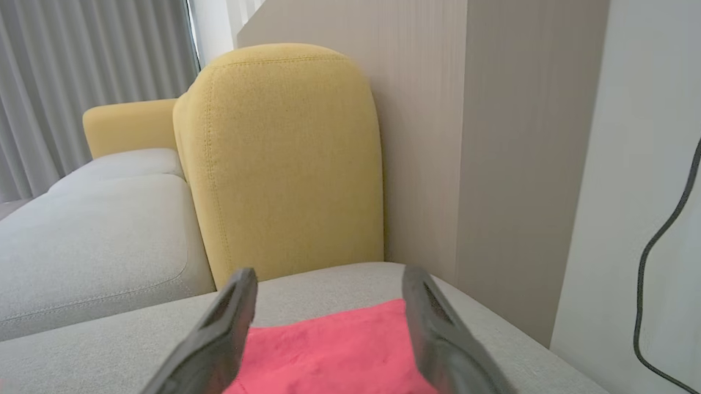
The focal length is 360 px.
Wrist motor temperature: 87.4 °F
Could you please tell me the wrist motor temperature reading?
87.4 °F
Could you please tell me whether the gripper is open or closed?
The gripper is open.
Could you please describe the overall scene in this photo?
The view looks along a sofa with light grey seating and yellow upholstered parts, set beside a wood-toned panel and a pale wall. A pinkish-red cloth lies on the seat between the two dark gripper fingers. Grey curtains hang in the background, and a dark cable runs down the right side.
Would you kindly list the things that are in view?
Sofa, cloth, curtains, panel, wall, cable, gripper fingers
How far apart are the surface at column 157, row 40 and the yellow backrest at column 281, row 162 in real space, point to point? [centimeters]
345.5cm
